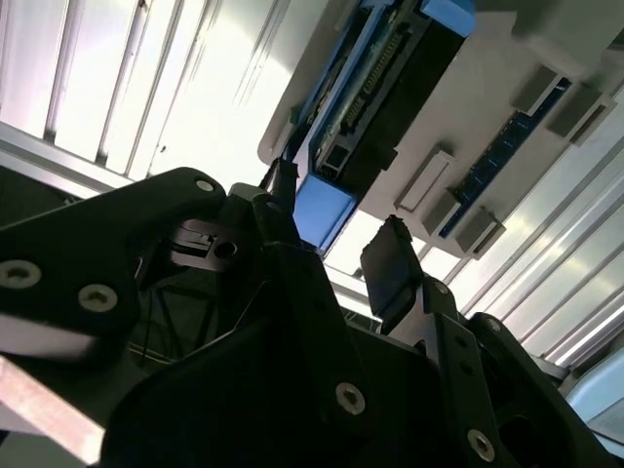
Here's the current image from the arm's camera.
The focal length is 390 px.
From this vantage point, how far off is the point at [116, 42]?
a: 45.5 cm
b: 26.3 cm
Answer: b
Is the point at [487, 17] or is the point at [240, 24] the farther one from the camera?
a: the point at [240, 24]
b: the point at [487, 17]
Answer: a
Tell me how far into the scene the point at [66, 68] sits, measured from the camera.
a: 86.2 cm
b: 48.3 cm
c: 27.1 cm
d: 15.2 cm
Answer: c
